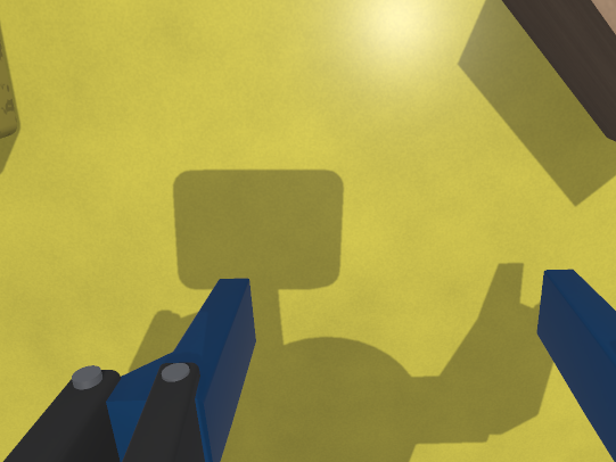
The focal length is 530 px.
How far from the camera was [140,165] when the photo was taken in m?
0.154

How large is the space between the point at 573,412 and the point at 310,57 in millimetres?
144

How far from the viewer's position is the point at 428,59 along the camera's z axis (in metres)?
0.136

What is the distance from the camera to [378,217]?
153 millimetres

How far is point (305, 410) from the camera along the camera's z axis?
0.595 feet

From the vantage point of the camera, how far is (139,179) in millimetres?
156

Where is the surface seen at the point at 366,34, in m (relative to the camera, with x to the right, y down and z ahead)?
(0.015, -0.051, 0.135)

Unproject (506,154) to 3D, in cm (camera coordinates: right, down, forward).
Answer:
(5.6, -2.2, 14.3)

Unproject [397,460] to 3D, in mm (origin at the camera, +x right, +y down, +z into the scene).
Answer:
(32, 81, 186)

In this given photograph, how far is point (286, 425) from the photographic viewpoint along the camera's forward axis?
184mm

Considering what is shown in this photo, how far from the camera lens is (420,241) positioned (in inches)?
6.10

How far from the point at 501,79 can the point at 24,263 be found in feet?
0.489

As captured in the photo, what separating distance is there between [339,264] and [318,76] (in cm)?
5.5

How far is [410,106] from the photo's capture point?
14.1 centimetres

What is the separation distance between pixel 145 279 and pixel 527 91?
0.124 meters

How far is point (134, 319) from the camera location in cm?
17.4
